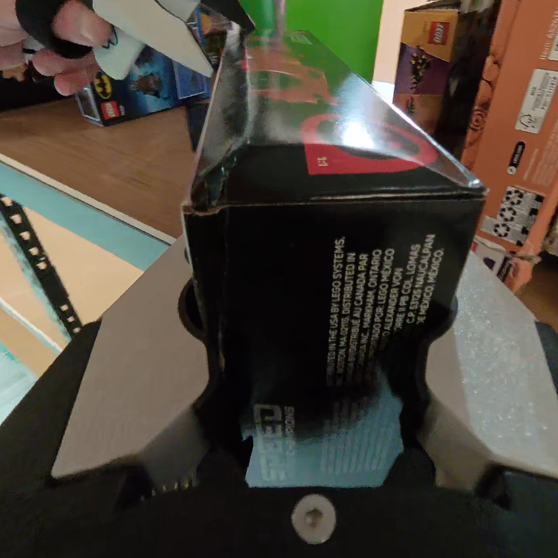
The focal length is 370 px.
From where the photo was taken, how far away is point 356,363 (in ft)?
0.295

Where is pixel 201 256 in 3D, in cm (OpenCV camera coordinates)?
(-1.4, -0.5, 7.1)

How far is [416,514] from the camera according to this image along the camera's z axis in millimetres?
50

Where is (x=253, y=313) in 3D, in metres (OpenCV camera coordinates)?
(-0.005, 0.007, 0.080)

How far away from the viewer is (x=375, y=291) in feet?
0.254

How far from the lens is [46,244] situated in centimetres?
117.5

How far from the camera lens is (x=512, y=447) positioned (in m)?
0.060

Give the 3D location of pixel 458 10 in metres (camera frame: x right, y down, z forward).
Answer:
(0.134, -0.200, 0.254)

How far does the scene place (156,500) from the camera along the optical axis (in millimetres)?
55

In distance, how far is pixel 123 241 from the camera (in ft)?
1.204

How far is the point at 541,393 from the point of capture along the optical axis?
67 mm

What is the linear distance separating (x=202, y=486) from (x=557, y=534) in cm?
5.1

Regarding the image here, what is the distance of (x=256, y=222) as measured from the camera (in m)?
0.067
